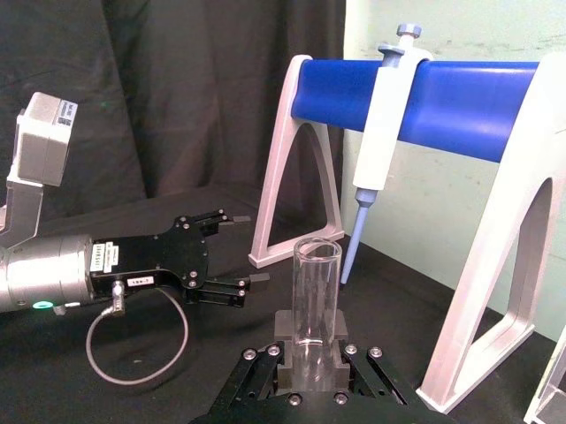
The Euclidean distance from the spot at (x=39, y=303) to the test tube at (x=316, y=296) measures 9.7 inches.
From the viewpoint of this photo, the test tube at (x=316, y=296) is 5.3 inches away.
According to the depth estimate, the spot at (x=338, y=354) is 5.5 inches from the camera.
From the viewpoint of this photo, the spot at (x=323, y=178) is 20.8 inches away.
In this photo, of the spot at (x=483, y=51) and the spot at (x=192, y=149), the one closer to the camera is the spot at (x=483, y=51).
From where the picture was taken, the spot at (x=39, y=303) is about 10.6 inches away.
